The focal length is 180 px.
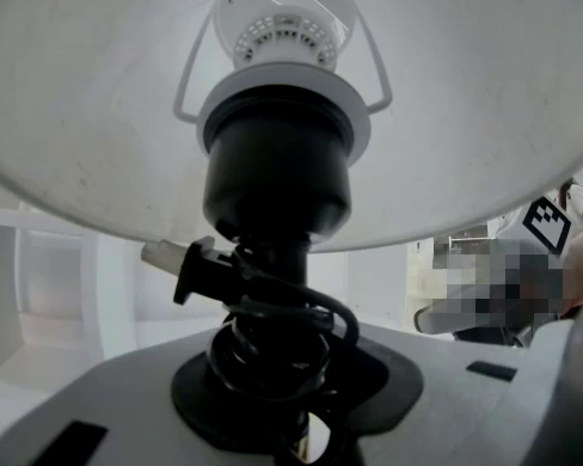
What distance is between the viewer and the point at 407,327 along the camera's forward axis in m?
0.489

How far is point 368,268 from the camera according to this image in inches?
24.55

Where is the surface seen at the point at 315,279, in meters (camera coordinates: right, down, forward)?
(0.083, 0.156, 0.596)

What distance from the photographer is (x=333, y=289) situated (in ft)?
2.118

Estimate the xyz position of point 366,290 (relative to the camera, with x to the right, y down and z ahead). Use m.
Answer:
(0.276, 0.216, 0.622)

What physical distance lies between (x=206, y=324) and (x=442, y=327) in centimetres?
42.6

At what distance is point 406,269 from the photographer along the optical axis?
0.521m

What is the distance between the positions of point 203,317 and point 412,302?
108.9 cm

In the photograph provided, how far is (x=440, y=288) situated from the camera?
88.8 centimetres

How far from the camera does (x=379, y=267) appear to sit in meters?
0.593

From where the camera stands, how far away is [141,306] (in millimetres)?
293

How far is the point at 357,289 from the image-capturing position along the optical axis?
65.0 cm

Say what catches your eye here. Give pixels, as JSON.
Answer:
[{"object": "black stem", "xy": [270, 280]}]
